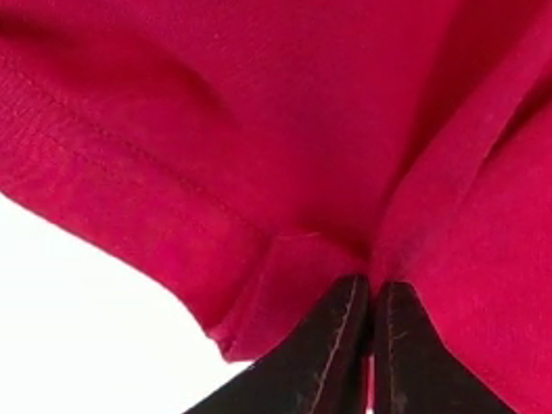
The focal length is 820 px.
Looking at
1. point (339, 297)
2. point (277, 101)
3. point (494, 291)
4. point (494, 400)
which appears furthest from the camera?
point (494, 291)

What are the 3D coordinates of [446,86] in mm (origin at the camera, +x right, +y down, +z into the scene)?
(33, -23, 154)

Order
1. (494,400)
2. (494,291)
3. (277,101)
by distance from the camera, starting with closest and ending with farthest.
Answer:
(494,400)
(277,101)
(494,291)

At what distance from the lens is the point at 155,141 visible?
0.517ft

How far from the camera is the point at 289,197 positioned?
16.6cm

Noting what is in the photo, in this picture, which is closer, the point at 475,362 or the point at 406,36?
the point at 406,36

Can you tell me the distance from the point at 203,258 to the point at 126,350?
45mm

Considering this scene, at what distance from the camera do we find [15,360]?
203 mm

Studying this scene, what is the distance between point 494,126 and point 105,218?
7.7 centimetres

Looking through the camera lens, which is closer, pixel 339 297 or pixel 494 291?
pixel 339 297

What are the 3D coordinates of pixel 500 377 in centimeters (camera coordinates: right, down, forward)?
(5.5, 4.2, 19.3)

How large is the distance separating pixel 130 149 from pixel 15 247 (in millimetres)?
44

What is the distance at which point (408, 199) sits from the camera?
163mm

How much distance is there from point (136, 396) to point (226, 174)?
0.243 feet

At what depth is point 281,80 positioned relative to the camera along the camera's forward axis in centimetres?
15.3

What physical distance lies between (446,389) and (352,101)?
0.251 ft

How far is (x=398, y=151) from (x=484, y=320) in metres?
0.051

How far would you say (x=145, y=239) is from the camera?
0.541 feet

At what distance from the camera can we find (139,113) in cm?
15.4

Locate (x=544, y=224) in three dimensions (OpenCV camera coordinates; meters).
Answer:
(0.058, 0.004, 0.170)

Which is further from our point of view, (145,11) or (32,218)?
(32,218)

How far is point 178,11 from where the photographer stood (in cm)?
14.7

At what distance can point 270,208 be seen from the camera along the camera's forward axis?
167mm
